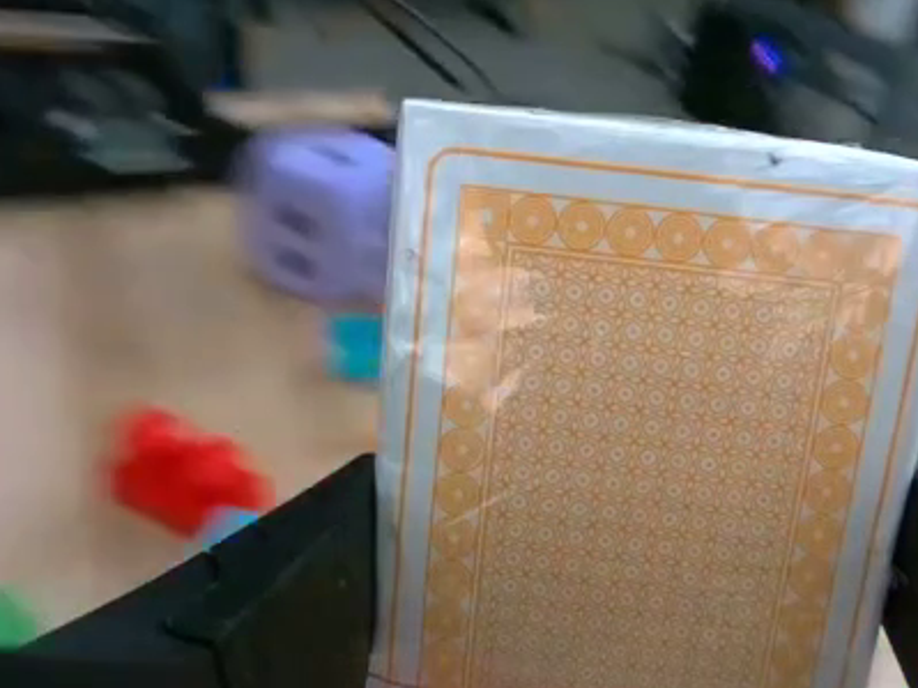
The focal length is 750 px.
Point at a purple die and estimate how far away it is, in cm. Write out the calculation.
Location: (318, 176)
Opposite edges: (310, 301), (322, 131)
Size in the image = √((322 − 310)² + (301 − 131)²) = 170 px
Real size ≈ 10.3 cm
Depth = focal length × real size ÷ size in the image = 750 × 10.3 ÷ 170 = 45.4 cm
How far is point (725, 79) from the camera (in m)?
3.21
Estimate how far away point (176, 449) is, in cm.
30.4
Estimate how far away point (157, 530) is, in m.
0.31
